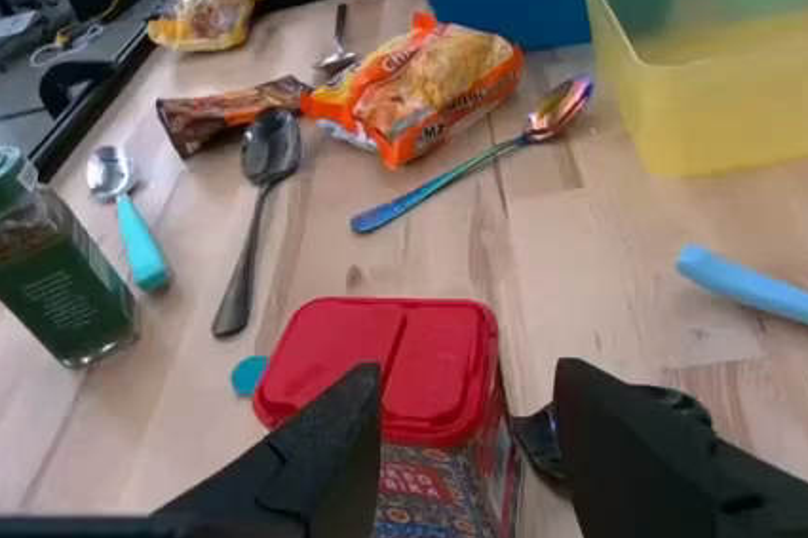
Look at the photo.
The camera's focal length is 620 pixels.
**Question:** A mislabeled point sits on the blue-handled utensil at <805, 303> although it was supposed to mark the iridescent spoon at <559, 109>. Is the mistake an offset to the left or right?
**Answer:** right

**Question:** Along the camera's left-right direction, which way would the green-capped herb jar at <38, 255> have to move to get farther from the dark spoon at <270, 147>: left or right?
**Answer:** left

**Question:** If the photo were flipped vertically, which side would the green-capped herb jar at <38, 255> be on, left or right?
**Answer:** left

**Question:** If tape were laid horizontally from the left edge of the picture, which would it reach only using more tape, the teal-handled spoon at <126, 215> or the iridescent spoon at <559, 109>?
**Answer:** the iridescent spoon

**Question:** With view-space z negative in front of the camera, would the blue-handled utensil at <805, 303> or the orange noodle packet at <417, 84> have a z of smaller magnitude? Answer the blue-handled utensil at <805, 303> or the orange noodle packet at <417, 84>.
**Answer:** the blue-handled utensil

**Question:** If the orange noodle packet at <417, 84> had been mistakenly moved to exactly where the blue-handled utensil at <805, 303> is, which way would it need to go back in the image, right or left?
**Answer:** left

